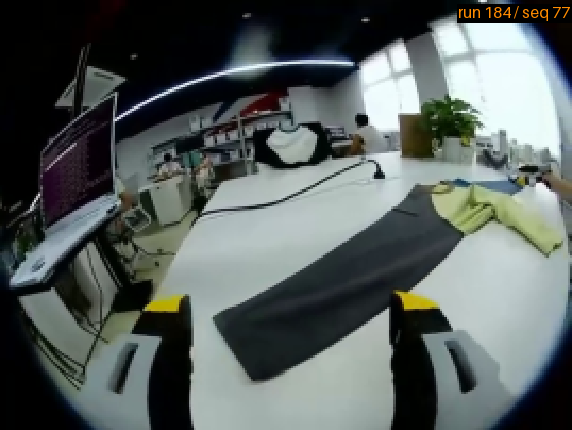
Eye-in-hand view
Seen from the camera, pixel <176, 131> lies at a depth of 4.22m.
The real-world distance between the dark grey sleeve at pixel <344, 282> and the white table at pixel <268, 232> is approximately 0.17m.
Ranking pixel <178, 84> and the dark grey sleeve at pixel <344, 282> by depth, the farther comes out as pixel <178, 84>.
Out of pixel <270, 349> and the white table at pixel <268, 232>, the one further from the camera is the white table at pixel <268, 232>.
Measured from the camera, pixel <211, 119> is 4.39m away.
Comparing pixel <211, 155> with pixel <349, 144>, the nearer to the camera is pixel <349, 144>.
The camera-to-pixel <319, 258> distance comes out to 0.22m.
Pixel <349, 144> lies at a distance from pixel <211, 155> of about 3.58m.
